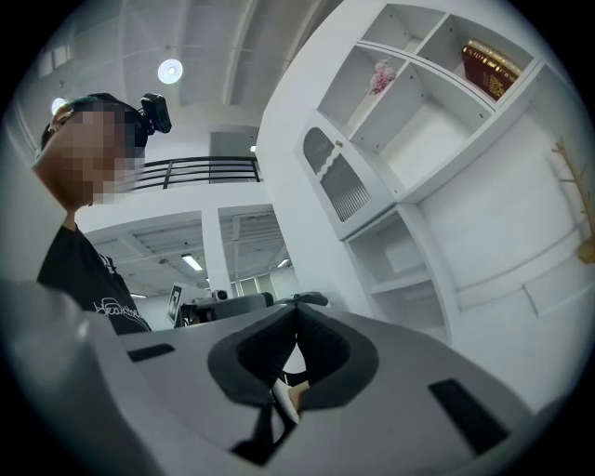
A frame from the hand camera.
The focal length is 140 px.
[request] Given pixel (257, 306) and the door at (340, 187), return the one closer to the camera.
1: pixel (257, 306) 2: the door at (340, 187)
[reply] 1
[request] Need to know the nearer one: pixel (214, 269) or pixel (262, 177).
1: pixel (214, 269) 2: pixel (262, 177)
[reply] 1
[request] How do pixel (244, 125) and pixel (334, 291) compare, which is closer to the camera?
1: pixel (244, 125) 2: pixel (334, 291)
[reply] 2
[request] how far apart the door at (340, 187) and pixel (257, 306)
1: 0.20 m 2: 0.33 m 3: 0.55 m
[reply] 3
